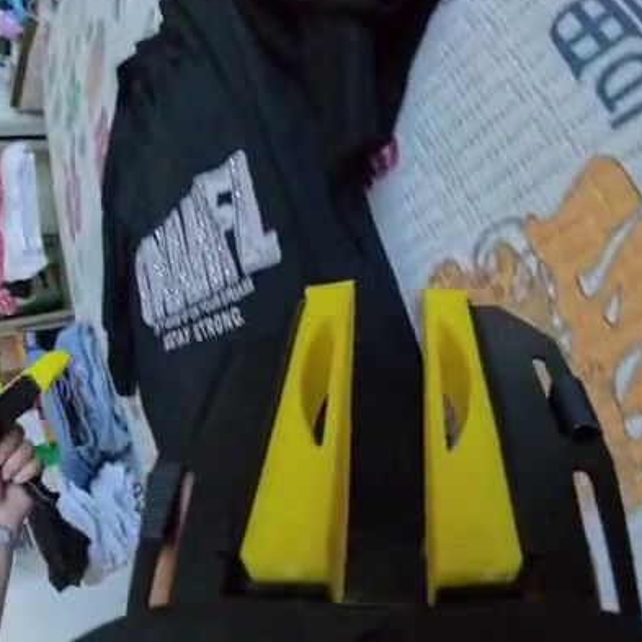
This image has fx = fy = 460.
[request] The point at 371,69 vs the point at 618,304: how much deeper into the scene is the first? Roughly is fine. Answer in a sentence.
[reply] The point at 371,69 is farther by 6cm.
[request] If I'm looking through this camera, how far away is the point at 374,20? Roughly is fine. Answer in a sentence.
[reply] The point at 374,20 sits about 23cm away.
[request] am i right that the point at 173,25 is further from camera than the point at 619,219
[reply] yes
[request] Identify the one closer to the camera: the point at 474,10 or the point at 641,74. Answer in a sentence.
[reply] The point at 641,74 is closer.
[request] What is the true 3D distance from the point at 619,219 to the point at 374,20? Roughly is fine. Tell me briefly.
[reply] approx 17cm
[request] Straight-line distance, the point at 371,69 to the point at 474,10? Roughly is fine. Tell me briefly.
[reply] Roughly 7cm.
